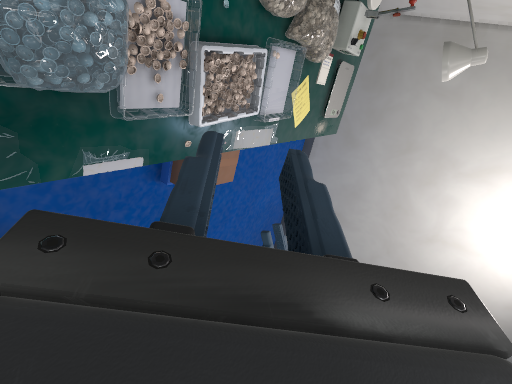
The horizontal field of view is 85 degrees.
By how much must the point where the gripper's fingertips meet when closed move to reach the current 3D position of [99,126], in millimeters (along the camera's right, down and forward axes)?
(-251, -87, 301)

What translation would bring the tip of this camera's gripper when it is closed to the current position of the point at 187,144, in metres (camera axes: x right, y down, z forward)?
(-0.150, -0.086, 0.470)

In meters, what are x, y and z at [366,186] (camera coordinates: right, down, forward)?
(1.086, -0.054, 2.759)

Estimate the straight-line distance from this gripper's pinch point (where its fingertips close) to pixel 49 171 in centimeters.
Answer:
40.8

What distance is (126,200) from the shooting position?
1.472m

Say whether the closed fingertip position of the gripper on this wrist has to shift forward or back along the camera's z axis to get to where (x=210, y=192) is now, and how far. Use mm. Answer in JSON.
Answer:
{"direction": "back", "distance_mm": 50}

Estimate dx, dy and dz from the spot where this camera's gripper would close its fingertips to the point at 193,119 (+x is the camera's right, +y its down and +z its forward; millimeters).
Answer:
(-130, -134, 440)

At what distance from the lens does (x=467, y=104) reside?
2.179 meters

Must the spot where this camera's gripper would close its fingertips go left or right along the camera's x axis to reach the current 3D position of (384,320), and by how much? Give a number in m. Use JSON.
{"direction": "right", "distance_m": 0.029}

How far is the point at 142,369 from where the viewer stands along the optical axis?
42mm

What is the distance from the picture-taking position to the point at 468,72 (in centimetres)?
213.4

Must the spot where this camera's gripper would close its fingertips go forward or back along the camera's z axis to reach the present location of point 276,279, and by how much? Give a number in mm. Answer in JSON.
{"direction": "back", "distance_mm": 90}

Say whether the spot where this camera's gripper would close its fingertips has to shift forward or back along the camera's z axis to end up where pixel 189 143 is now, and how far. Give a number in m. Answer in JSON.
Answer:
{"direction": "forward", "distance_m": 0.471}

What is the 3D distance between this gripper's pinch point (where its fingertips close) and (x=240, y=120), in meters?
0.615

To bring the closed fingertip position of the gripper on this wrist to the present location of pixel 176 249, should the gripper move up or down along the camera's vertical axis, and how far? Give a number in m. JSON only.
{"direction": "down", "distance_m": 0.032}

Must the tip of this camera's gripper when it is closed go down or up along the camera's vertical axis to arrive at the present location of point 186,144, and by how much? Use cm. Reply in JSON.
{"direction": "up", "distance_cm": 8.6}

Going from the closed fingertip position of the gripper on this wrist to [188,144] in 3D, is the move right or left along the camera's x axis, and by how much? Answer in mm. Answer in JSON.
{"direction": "left", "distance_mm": 148}
